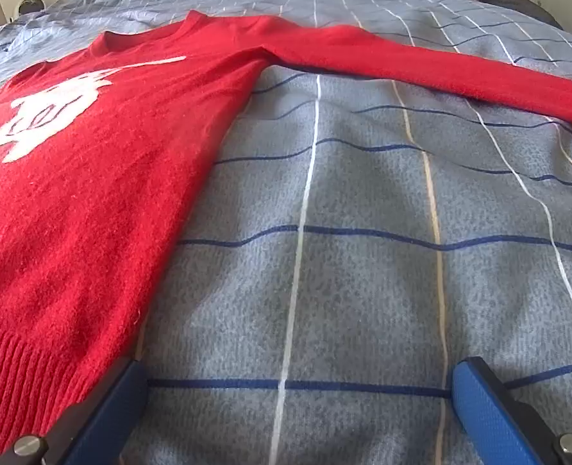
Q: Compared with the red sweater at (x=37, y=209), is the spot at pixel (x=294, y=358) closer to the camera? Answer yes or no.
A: yes
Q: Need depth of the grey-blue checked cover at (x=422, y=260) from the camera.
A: Somewhere near 12.3 centimetres.
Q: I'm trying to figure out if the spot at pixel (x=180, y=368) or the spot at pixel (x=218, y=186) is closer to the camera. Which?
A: The spot at pixel (x=180, y=368) is nearer the lens.
